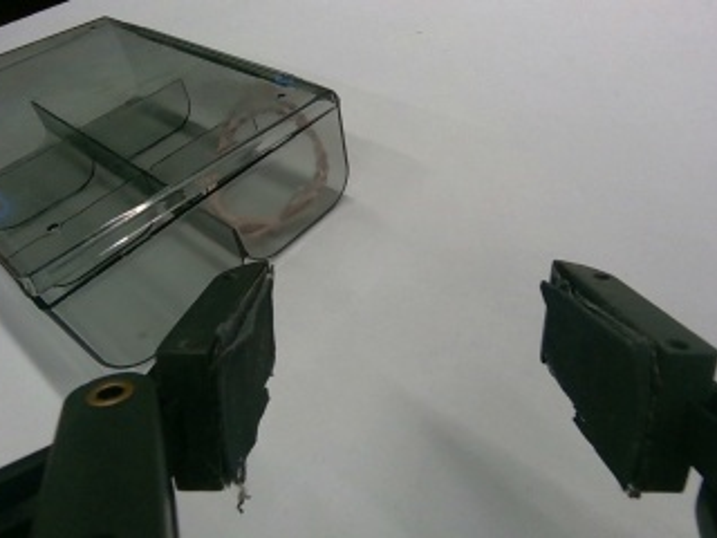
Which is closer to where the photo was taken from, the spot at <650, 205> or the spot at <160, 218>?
The spot at <160, 218>
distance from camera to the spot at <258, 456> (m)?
0.15 m
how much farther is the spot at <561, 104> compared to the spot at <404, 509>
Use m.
0.12 m
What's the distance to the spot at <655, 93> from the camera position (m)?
0.24 m
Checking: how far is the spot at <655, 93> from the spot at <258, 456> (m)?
0.25 m
